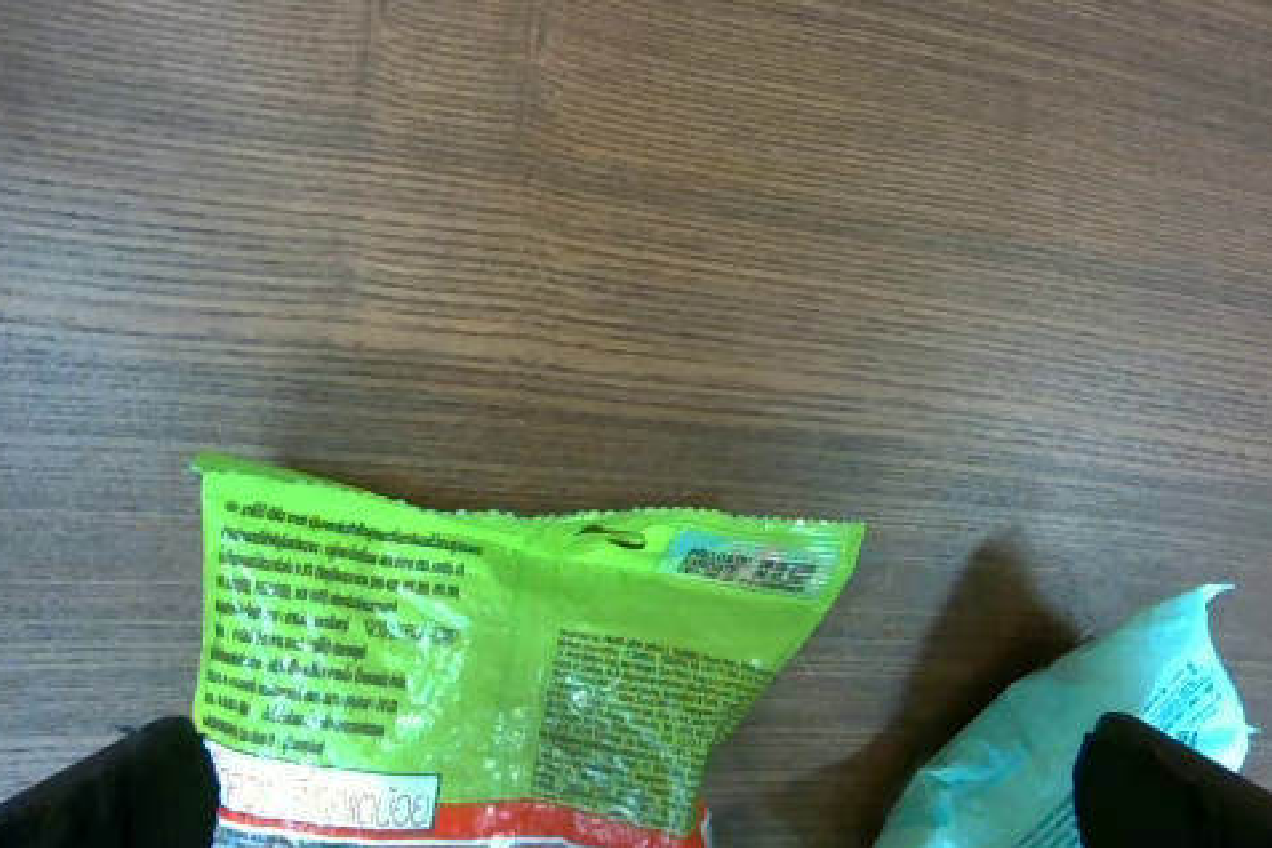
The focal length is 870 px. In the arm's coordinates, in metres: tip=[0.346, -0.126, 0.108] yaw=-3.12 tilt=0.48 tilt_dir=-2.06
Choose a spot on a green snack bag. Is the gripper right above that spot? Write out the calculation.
Green snack bag: pixel (484, 673)
Where the gripper would land: (539, 600)
Offset right in the picture ≈ -0.011 m
Offset up in the picture ≈ -0.015 m
Picture right, in the arm's axes = (cos(yaw), sin(yaw)) = (cos(-3.12), sin(-3.12)) = (-1.000, -0.022)
Picture up, in the arm's axes = (-sin(yaw), cos(yaw)) = (0.022, -1.000)
Move = offset right * picture right + offset up * picture up = -0.011 * (-1.000, -0.022) + (-0.015) * (0.022, -1.000) = (0.011, 0.015) m
Target = tip + move = (0.346, -0.126) + (0.011, 0.015) = (0.357, -0.111) m
Distance to move = sqrt(0.011^2 + 0.015^2) = 0.019 m
Lined up (within 0.02 m)? 0.019 < 0.02, so yes
